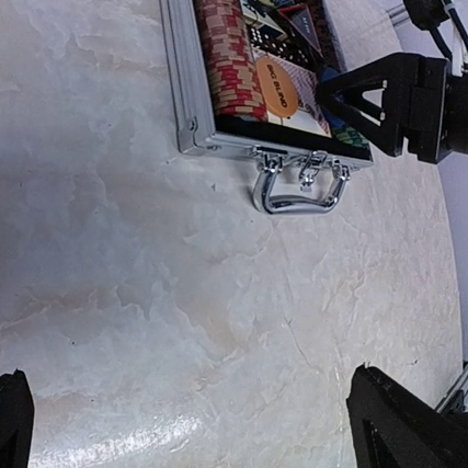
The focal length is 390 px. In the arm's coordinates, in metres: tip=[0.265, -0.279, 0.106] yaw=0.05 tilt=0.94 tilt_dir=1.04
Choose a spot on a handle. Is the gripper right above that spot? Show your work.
Handle: at (269, 204)
Going straight down, the gripper lands at: (65, 360)
Error right in the picture ≈ 0.139 m
Error up in the picture ≈ 0.096 m
Picture right, in the arm's axes = (cos(yaw), sin(yaw)) = (cos(0.05), sin(0.05)) = (0.999, 0.050)
Picture up, in the arm's axes = (-sin(yaw), cos(yaw)) = (-0.050, 0.999)
Move = error right × picture right + error up × picture up = 0.139 × (0.999, 0.050) + 0.096 × (-0.050, 0.999) = (0.134, 0.103) m
New position = tip + move = (0.265, -0.279) + (0.134, 0.103) = (0.399, -0.176) m
Distance to move = √(0.134² + 0.103²) = 0.169 m
Lined up (within 0.02 m)? 0.169 ≥ 0.02, so no
